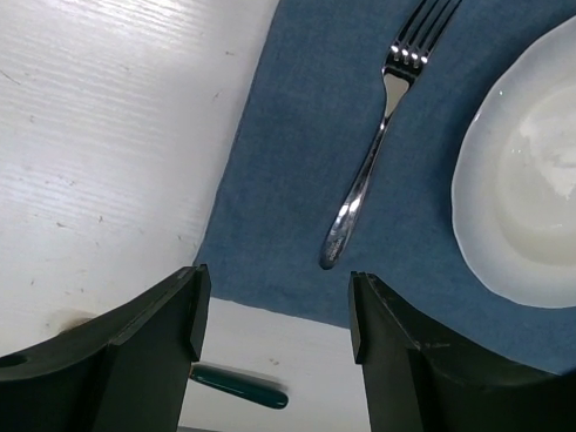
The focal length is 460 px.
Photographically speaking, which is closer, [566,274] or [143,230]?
[143,230]

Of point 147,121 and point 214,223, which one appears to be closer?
point 147,121

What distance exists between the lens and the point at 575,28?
10.10 inches

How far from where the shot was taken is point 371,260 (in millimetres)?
338

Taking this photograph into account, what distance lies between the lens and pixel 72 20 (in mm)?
256

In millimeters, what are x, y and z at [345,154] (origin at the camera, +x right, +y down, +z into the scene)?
(38, -40, 303)

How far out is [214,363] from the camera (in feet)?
1.19

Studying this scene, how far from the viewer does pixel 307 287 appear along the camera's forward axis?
340 millimetres

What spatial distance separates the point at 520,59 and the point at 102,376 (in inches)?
10.59

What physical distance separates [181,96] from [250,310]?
6.37 inches

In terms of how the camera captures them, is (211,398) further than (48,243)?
Yes

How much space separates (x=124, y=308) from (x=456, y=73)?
0.846 feet

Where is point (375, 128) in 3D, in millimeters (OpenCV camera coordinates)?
(57, -56, 299)

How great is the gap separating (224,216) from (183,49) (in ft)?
0.35

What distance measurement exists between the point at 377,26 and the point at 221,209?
0.486 ft

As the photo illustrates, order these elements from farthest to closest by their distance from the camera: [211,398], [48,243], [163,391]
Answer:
[211,398] → [48,243] → [163,391]

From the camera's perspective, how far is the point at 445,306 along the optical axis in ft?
1.20

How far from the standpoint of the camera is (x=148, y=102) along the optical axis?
27.8cm

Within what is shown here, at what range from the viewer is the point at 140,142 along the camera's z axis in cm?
28.7

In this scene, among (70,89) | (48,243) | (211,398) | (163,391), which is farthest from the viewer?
(211,398)

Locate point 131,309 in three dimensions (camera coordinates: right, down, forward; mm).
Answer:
(-36, 22, 107)

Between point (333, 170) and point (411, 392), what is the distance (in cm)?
23.7

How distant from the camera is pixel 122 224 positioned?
306 millimetres
